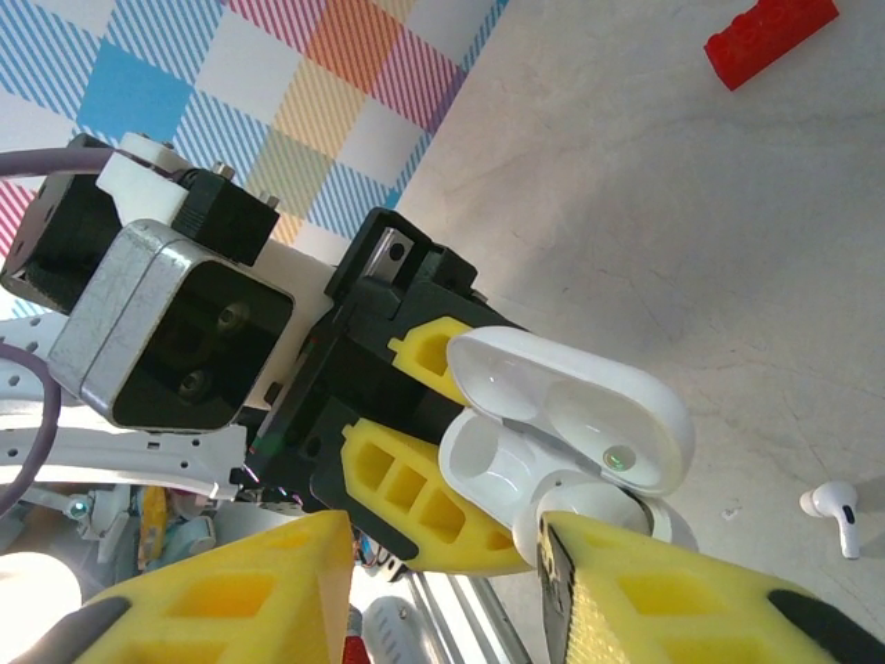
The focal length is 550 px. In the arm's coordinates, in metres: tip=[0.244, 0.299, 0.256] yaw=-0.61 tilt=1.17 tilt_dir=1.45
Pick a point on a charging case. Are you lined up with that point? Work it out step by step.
Charging case: at (560, 415)
Going straight down, the gripper lands at: (860, 585)
Offset right in the image ≈ 0.013 m (measured in the arm's xy plane; from this camera angle, the point appears left of the landing spot)
Offset up in the image ≈ 0.024 m
Image right, in the arm's axes = (cos(yaw), sin(yaw)) = (cos(-0.61), sin(-0.61)) = (0.820, -0.573)
Image up, in the arm's axes = (-sin(yaw), cos(yaw)) = (0.573, 0.820)
Move = offset right × image right + offset up × image up = 0.013 × (0.820, -0.573) + 0.024 × (0.573, 0.820) = (0.024, 0.012) m
Goal = tip + move = (0.244, 0.299) + (0.024, 0.012) = (0.268, 0.311) m
Distance to move = √(0.024² + 0.012²) = 0.027 m
Lined up (within 0.02 m)? 0.027 ≥ 0.02, so no
